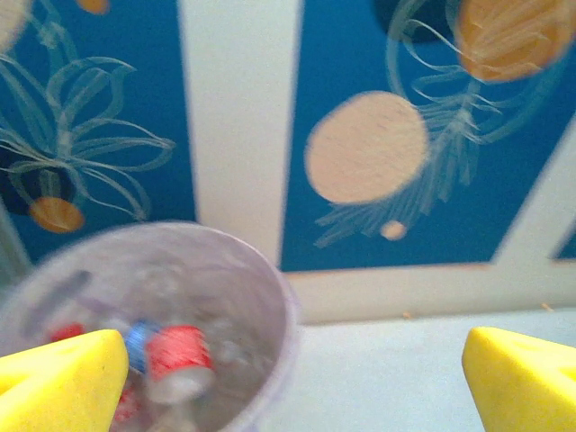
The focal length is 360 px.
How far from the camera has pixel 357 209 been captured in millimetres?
549

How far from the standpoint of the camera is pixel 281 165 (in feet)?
1.587

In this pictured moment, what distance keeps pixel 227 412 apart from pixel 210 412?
2.2 cm

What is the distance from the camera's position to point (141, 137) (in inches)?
17.08

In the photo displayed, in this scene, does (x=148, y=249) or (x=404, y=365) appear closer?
(x=148, y=249)

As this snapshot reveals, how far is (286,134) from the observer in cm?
45.9

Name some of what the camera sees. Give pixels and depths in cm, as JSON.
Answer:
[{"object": "red-labelled bottle", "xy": [175, 355], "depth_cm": 32.9}, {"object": "blue-labelled bottle", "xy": [137, 343], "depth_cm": 36.5}]

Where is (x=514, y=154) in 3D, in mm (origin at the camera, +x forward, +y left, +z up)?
(527, -339, 92)

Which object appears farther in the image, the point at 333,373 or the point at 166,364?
the point at 333,373

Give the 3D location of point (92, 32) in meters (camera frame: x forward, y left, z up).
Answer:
(0.361, 0.202, 0.188)

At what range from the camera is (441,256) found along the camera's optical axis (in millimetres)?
641

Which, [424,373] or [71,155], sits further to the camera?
[424,373]

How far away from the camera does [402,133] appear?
481 millimetres

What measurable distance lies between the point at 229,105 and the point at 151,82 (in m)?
0.091

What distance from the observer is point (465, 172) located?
535 millimetres

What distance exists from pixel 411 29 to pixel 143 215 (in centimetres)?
42.0

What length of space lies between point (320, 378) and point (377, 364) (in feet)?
0.354

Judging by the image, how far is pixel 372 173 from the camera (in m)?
0.513
